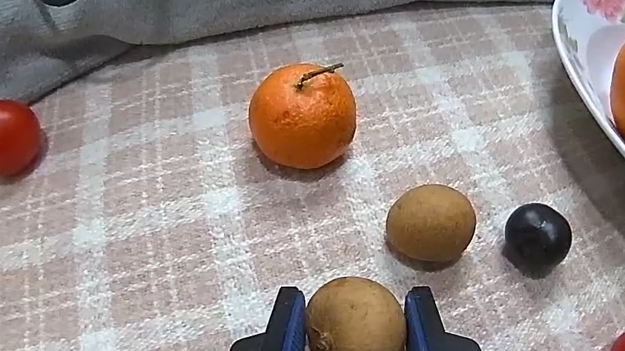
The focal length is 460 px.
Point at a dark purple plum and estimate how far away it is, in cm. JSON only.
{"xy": [537, 230], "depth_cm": 14.0}
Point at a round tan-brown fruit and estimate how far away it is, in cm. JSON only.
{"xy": [354, 338], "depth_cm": 10.9}
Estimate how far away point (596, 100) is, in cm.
17.2
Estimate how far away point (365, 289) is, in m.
0.116
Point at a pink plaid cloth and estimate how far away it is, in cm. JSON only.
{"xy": [68, 284], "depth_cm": 12.6}
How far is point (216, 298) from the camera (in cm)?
13.2
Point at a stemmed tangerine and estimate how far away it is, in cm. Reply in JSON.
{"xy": [302, 114], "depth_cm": 14.1}
